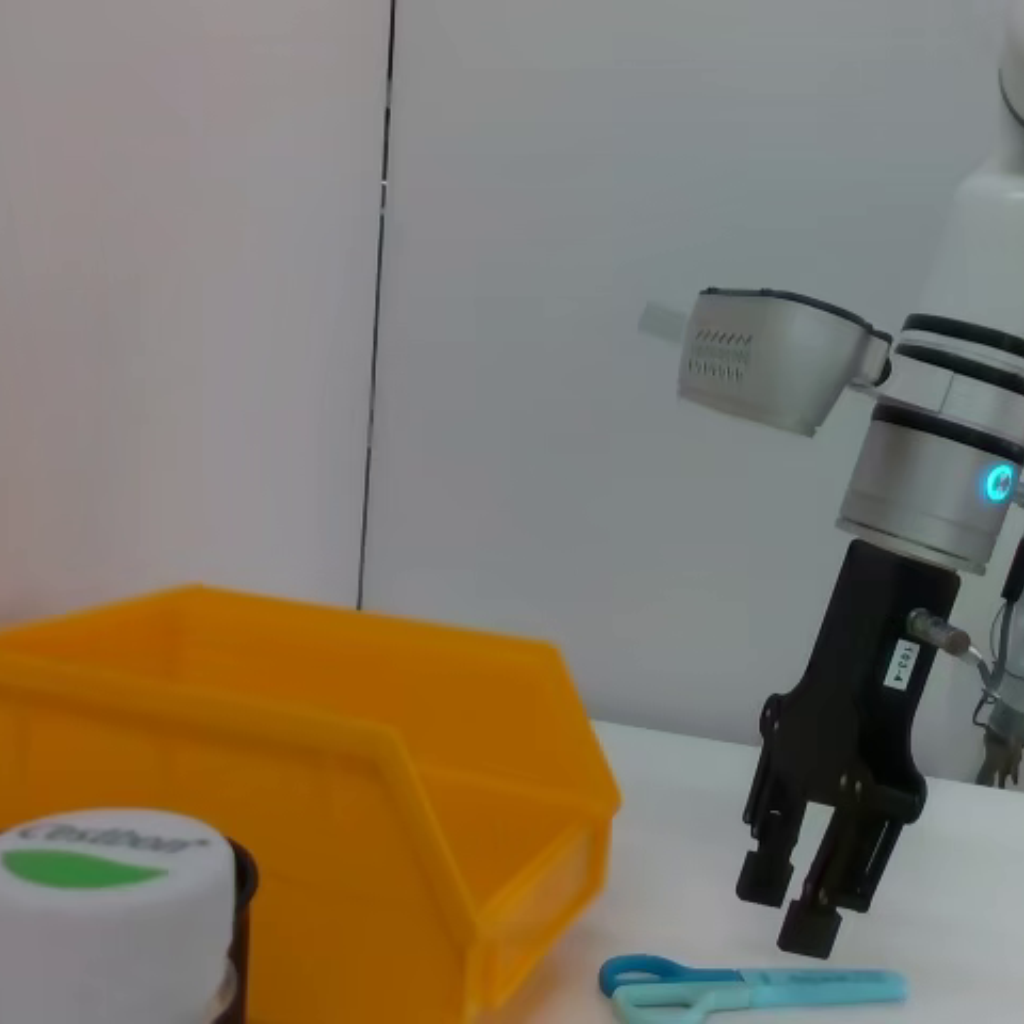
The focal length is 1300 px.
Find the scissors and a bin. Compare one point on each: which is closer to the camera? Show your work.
Scissors: pixel (647, 986), depth: about 49.2 cm
Bin: pixel (410, 777), depth: about 40.5 cm
Comparison: 40.5 < 49.2
Closer: bin
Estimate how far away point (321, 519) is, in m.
0.84
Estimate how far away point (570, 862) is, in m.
0.49
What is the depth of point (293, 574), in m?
0.81
